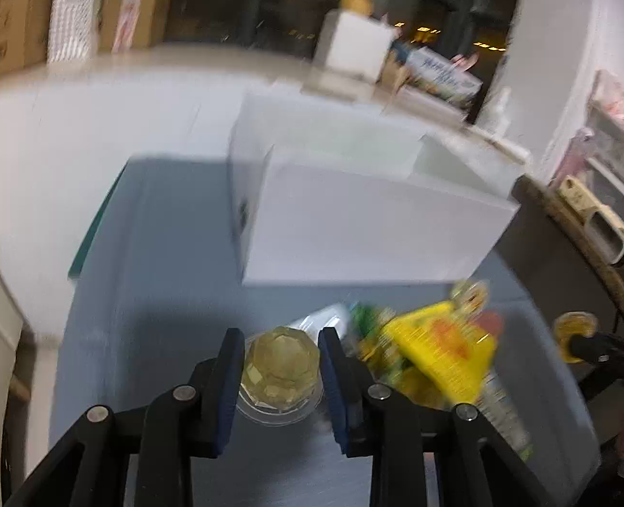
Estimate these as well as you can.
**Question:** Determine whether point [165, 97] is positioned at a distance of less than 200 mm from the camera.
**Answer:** nope

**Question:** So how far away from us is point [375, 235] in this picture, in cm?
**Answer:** Maybe 23.9 cm.

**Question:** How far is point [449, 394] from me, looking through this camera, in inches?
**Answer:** Point [449, 394] sits about 6.6 in away.

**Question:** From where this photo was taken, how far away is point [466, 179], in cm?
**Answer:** Somewhere near 34.9 cm.

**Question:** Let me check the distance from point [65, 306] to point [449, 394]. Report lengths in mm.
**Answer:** Looks like 731 mm.

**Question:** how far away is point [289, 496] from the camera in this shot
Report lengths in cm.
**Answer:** The camera is 13.1 cm from point [289, 496].

